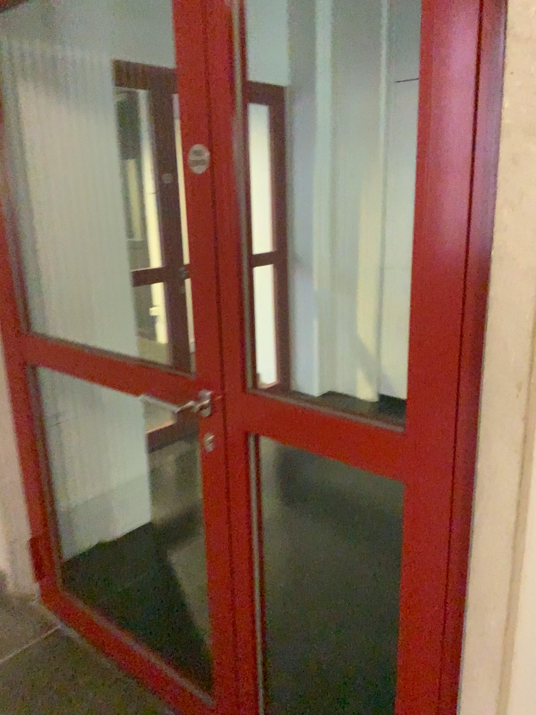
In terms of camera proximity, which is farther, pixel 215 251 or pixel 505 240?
pixel 215 251

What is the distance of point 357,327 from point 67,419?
2.38 m

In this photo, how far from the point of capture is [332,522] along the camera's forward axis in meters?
2.81

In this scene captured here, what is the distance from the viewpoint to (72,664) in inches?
78.5

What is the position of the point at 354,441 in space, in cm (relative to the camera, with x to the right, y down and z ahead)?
(17, 17, 112)

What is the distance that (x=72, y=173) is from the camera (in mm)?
2318

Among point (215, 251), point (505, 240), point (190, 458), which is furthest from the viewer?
point (190, 458)

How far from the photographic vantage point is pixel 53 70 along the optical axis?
2.19 metres

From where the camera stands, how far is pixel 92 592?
2.36 m

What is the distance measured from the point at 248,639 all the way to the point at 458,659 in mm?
697

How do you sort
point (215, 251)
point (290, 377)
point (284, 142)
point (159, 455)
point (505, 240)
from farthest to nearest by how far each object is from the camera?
1. point (290, 377)
2. point (284, 142)
3. point (159, 455)
4. point (215, 251)
5. point (505, 240)

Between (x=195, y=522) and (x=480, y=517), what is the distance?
220cm

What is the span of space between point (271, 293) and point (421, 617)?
3.42 metres

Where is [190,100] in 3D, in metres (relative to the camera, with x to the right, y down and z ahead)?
(-0.16, -0.51, 1.22)

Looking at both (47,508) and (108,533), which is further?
(108,533)

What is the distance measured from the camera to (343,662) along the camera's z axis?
1.99 m

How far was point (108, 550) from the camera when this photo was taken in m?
2.64

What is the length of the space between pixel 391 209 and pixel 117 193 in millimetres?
2063

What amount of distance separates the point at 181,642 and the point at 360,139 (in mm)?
3174

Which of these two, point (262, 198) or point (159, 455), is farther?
point (262, 198)

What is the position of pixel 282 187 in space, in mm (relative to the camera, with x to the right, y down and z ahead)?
(107, -1143, 4176)

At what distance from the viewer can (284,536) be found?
270 cm

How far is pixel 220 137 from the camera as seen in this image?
1173mm
